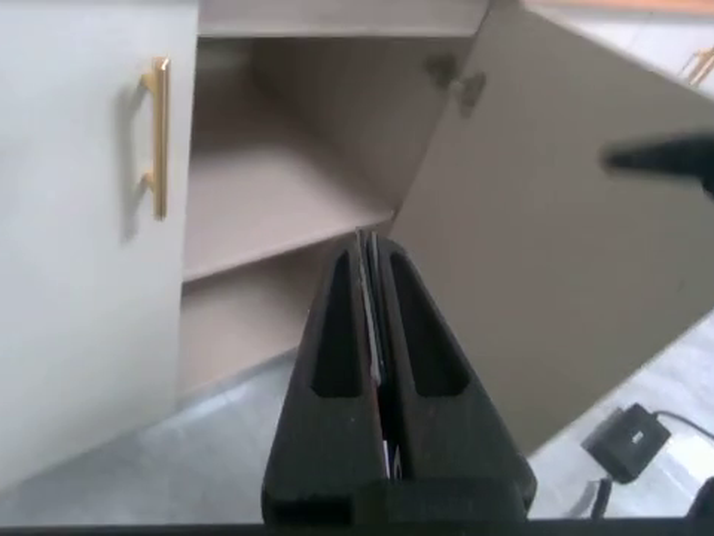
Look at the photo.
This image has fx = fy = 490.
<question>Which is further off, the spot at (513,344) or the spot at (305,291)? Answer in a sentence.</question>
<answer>Of the two, the spot at (513,344) and the spot at (305,291), the farther is the spot at (305,291).</answer>
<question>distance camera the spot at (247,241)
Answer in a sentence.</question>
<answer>From where the picture was taken, the spot at (247,241) is about 67.5 centimeters away.</answer>
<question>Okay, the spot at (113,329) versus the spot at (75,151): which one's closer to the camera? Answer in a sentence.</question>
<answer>Of the spot at (113,329) and the spot at (75,151), the one in front from the camera's view is the spot at (75,151).</answer>
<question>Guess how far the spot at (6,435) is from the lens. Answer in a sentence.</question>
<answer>In camera coordinates, the spot at (6,435) has a depth of 56.5 centimeters.</answer>
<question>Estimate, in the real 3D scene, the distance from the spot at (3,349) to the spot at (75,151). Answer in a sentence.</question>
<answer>distance from the spot at (3,349) to the spot at (75,151) is roughly 23.6 centimeters</answer>
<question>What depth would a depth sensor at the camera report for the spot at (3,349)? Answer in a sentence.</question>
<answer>Looking through the camera, the spot at (3,349) is about 47.0 centimeters away.</answer>
